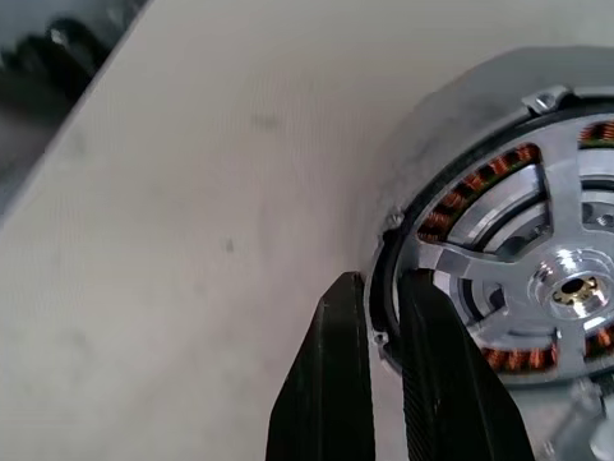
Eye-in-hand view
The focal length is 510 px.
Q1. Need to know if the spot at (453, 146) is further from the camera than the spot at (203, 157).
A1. no

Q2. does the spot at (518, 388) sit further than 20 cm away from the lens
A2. no

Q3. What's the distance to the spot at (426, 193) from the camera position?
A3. about 8.9 cm

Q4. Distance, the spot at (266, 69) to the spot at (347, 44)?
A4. about 2.0 cm

